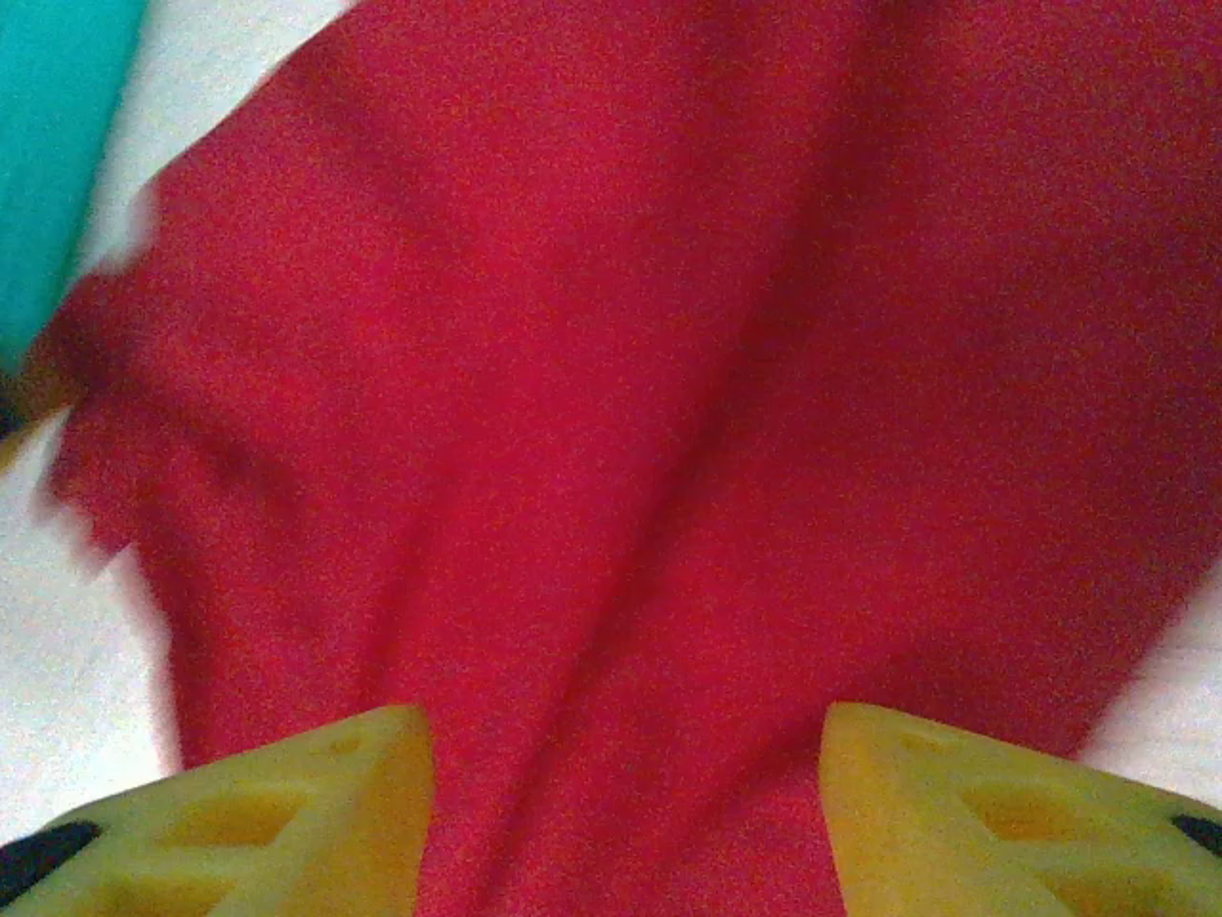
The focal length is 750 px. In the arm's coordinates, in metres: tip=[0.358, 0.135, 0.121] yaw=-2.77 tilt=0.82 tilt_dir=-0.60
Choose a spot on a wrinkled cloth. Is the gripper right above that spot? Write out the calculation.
Wrinkled cloth: at (621, 386)
Where the gripper would land: (846, 676)
Error right in the picture ≈ -0.061 m
Error up in the picture ≈ 0.082 m
Picture right, in the arm's axes = (cos(yaw), sin(yaw)) = (cos(-2.77), sin(-2.77)) = (-0.932, -0.363)
Picture up, in the arm's axes = (-sin(yaw), cos(yaw)) = (0.363, -0.932)
Move = error right × picture right + error up × picture up = -0.061 × (-0.932, -0.363) + 0.082 × (0.363, -0.932) = (0.087, -0.054) m
New position = tip + move = (0.358, 0.135) + (0.087, -0.054) = (0.445, 0.081) m
Distance to move = √(0.087² + (-0.054)²) = 0.102 m
Lined up (within 0.02 m)? 0.102 ≥ 0.02, so no
